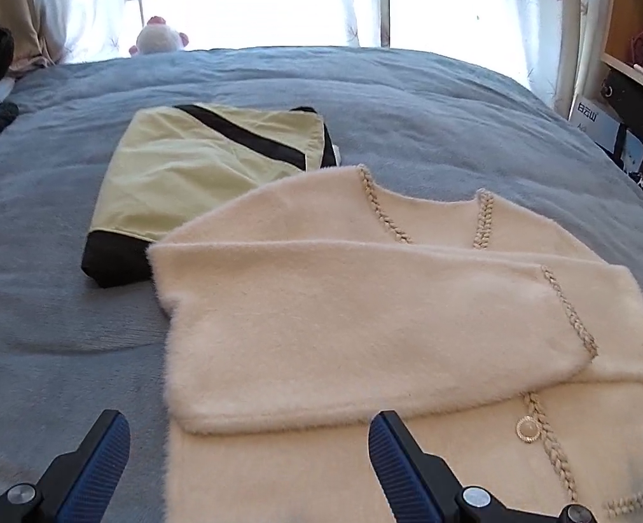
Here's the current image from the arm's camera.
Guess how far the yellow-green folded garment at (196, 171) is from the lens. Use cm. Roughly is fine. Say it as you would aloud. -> Forty-two centimetres.
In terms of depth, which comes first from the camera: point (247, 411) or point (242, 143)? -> Point (247, 411).
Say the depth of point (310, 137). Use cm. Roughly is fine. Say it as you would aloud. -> Fifty-one centimetres.
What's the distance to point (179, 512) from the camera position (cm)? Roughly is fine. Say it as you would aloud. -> Nineteen centimetres.
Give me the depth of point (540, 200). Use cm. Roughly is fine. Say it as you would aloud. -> Fifty-five centimetres.
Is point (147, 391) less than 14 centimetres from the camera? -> No.
